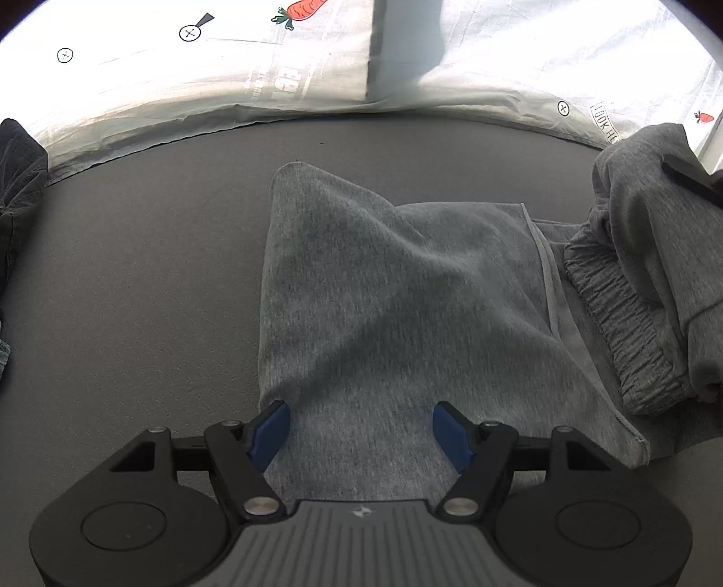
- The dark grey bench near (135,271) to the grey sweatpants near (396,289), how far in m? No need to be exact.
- 0.20 m.
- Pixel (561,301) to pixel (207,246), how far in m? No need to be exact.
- 0.26 m.
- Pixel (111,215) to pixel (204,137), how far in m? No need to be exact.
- 0.16 m.
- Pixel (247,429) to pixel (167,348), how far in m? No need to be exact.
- 0.12 m.
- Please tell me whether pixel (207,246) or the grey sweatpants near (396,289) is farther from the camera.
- Pixel (207,246).
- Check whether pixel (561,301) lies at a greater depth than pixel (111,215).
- No.
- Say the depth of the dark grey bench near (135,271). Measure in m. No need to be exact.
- 0.22 m.
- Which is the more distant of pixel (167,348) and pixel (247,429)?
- Pixel (167,348).
